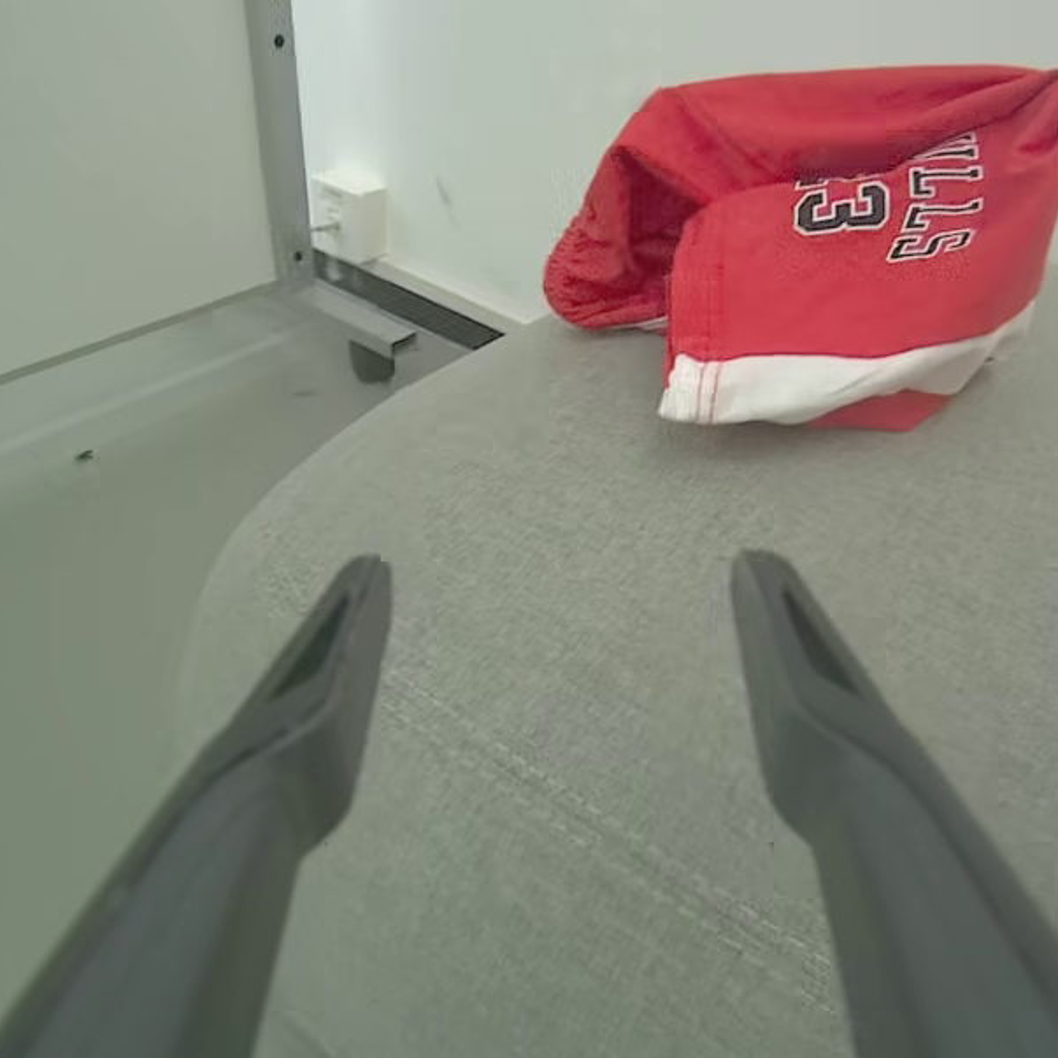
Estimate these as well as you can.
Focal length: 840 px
How far does the camera sit from the garment in mm? Reply in plain English.
The garment sits about 292 mm away.
Can I get the width of the garment in mm? Reply in plain English.
It's about 180 mm across.
